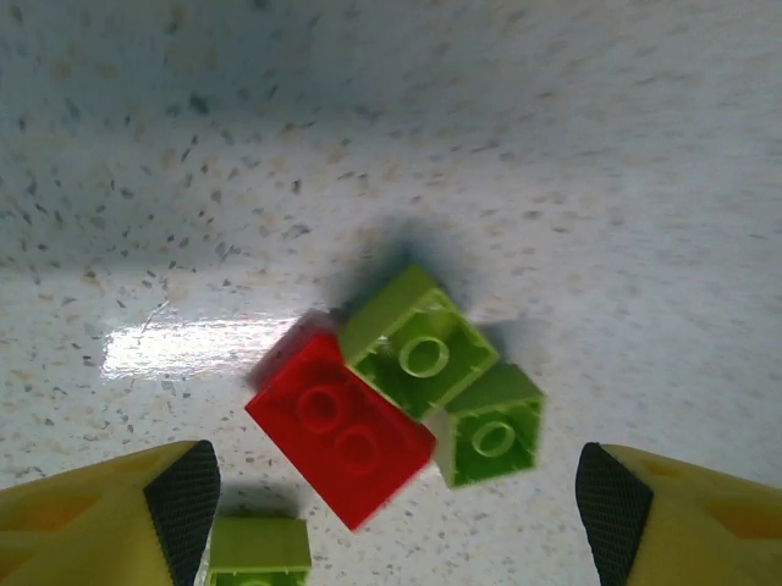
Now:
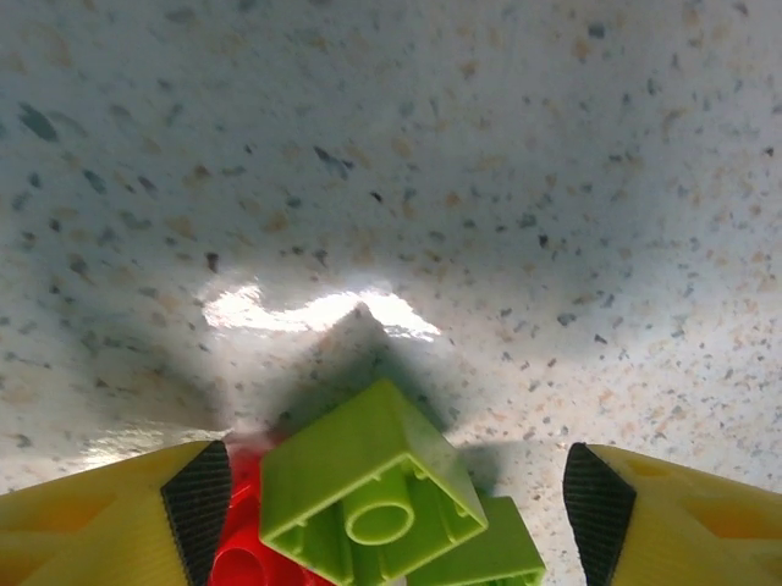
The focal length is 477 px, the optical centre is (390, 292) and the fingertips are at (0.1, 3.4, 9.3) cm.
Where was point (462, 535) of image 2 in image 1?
[480, 362]
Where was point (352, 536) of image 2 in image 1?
[407, 369]
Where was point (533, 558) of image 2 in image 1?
[535, 390]
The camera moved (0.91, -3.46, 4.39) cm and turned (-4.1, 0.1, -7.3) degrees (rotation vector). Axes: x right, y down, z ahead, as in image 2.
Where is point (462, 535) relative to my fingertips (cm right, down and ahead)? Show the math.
Same point in image 1: (480, 362)
Lens distortion: small
Without the rotation = (480, 362) rotated by (4.1, -0.1, 7.3) degrees = (471, 338)
Shift in y = 338 - 535 = -197 px
Pixels from centre = 338 - 292 = 46 px
Depth = (focal length · move down - pixels from centre · move ahead) / shift = (477 · (-3.46) - 46 · 4.39) / (-197) = (-1650.42 - 201.94) / (-197) = -1852.36 / (-197) = 9.4 cm
Right of the camera = (x - centre x) · depth / focal length = (462 - 390) · 9.4 / 477 = 1.4 cm
Down from the camera = (y - centre y) · depth / focal length = (535 - 292) · 9.4 / 477 = 4.8 cm
From the fingertips = (right, down, depth) - fingertips = (1.4, 4.8, 9.4) - (0.1, 3.4, 9.3) = (1.3, 1.4, 0.1) cm
If I closed now, would that point be between the fingertips? maybe
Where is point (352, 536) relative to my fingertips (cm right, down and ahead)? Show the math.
Same point in image 1: (407, 369)
Lens distortion: small
Without the rotation = (407, 369) rotated by (4.1, -0.1, 7.3) degrees = (398, 336)
Shift in y = 336 - 536 = -200 px
Pixels from centre = 336 - 292 = 44 px
Depth = (focal length · move down - pixels from centre · move ahead) / shift = (477 · (-3.46) - 44 · 4.39) / (-200) = (-1650.42 - 193.16) / (-200) = -1843.58 / (-200) = 9.2 cm
Right of the camera = (x - centre x) · depth / focal length = (352 - 390) · 9.2 / 477 = -0.7 cm
Down from the camera = (y - centre y) · depth / focal length = (536 - 292) · 9.2 / 477 = 4.7 cm
From the fingertips = (right, down, depth) - fingertips = (-0.7, 4.7, 9.2) - (0.1, 3.4, 9.3) = (-0.8, 1.3, -0.1) cm
If I closed now, would that point be between the fingertips? maybe
